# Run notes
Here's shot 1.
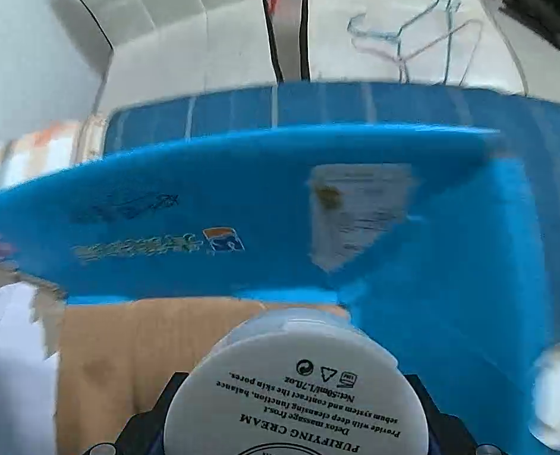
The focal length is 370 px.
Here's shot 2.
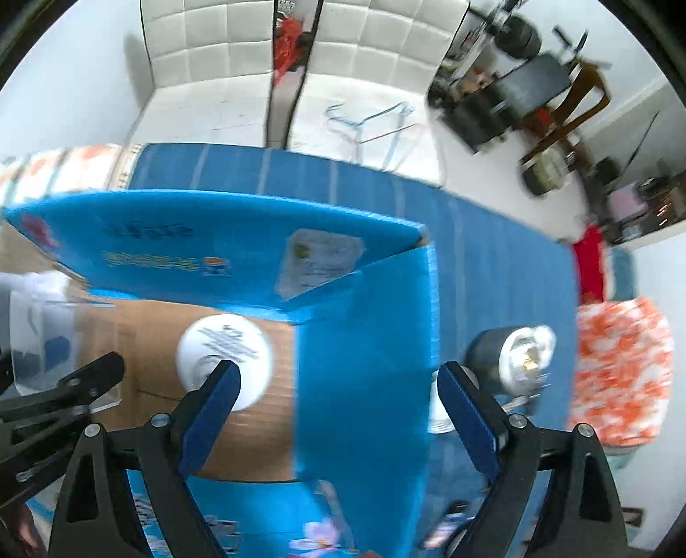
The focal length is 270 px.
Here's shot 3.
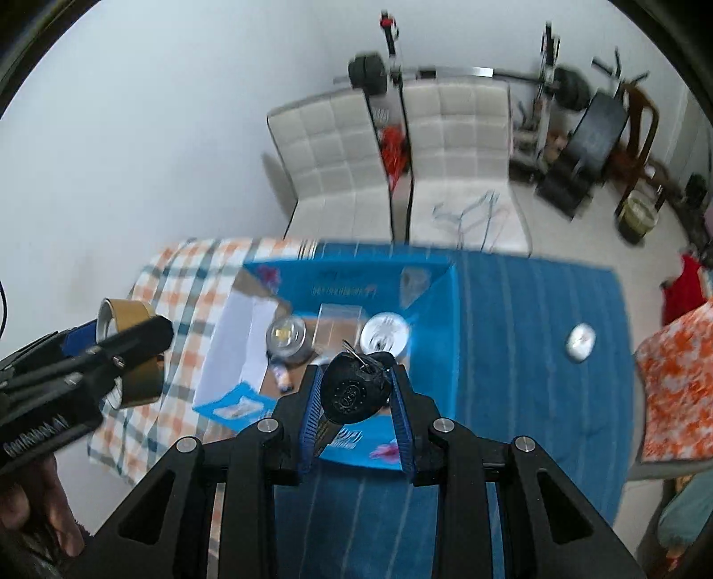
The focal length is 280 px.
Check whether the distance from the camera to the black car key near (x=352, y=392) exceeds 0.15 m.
no

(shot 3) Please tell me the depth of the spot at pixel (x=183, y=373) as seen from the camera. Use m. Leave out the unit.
0.486

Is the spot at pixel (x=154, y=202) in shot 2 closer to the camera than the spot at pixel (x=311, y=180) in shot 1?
yes

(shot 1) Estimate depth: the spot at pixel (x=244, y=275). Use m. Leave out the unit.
0.227

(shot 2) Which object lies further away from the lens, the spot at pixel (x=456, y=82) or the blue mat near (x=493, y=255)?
spot at pixel (x=456, y=82)

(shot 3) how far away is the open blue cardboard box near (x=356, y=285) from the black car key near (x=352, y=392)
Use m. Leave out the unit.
0.301

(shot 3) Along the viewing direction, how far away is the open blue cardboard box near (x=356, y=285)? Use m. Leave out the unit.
0.404

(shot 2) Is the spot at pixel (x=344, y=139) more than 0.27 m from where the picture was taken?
yes

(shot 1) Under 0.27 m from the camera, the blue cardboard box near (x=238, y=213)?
yes

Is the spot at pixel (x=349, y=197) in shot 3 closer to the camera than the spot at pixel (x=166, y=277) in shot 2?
no

